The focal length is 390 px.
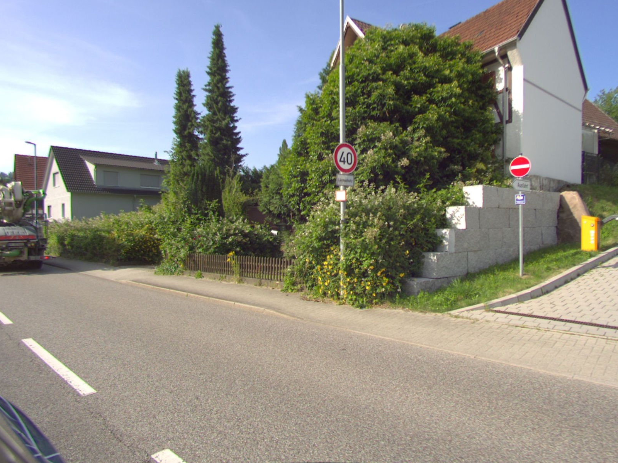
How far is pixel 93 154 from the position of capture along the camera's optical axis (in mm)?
38783

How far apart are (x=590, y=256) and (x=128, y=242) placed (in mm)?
17390

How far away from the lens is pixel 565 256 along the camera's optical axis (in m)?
8.86

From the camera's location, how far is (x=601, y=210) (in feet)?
39.0

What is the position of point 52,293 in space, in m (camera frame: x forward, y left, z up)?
(10.94, 7.02, -1.65)

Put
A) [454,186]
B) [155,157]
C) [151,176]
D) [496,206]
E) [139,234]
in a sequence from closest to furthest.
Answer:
[496,206], [454,186], [139,234], [151,176], [155,157]

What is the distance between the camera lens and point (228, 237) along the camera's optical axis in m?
14.3

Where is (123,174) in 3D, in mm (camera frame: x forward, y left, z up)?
(36855, 17321, 5215)

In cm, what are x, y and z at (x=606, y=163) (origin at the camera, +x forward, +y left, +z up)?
(1802, -1441, 320)

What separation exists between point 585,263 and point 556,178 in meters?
7.23

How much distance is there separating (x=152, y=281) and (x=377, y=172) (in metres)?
7.59

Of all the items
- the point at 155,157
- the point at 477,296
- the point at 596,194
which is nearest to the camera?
the point at 477,296

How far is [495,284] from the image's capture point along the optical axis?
749 centimetres

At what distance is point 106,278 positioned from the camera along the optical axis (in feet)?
46.9

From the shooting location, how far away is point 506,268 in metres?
8.41

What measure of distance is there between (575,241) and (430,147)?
16.4 feet

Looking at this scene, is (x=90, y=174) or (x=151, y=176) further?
(x=151, y=176)

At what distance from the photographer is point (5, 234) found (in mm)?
15050

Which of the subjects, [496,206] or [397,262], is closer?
[397,262]

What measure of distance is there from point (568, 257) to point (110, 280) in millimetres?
13964

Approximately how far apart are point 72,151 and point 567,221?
40655 millimetres

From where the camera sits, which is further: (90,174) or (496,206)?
(90,174)

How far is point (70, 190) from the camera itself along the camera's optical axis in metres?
33.5
